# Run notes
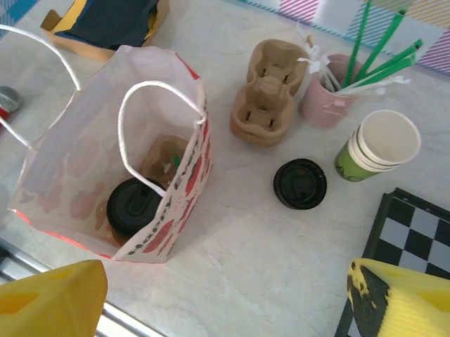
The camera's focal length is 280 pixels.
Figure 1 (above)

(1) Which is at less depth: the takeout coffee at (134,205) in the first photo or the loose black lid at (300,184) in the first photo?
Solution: takeout coffee
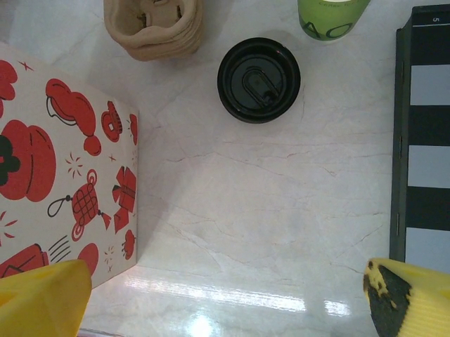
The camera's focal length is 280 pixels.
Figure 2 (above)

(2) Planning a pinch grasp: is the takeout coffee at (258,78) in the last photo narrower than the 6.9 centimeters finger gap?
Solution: no
